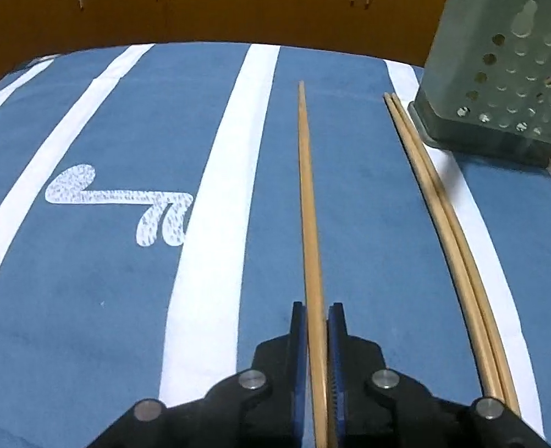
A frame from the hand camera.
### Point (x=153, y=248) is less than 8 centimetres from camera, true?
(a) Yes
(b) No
b

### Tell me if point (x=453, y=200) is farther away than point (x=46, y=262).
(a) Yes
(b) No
a

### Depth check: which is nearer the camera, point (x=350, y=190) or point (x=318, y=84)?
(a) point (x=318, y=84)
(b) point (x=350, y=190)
b

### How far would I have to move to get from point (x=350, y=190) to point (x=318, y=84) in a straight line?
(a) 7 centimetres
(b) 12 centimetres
b

